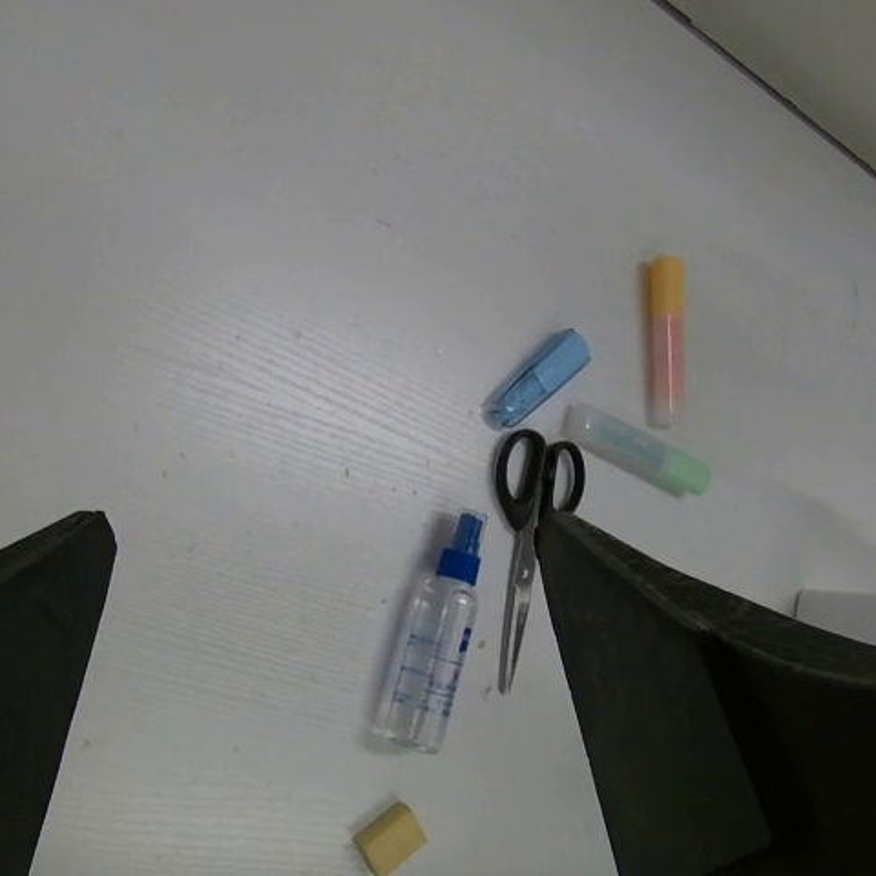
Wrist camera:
How far left or right of the fingertips is the blue-capped bottle at <417, 698> in cm? Use a full sentence. The lateral offset of the blue-capped bottle at <417, 698> from the gripper fingertips is 4.0cm right.
What's the horizontal offset of the orange marker at <665, 291> from the tool tip in this view in cm? Use a full sentence. The horizontal offset in the image from the tool tip to the orange marker at <665, 291> is 22.1cm right.
How much more forward travel do the fingers need to be level with the orange marker at <665, 291> in cm? Use a full sentence. To be level with the orange marker at <665, 291>, the gripper must still advance 30.7cm.
You're trying to reach the black-handled scissors. Move left or right? Use a full sentence. To center on the black-handled scissors, the arm must translate right.
How far off is the blue marker at <563, 354> from the hand's fingertips in cm? Use a full sentence. From the fingertips, the distance to the blue marker at <563, 354> comes to 33.2cm.
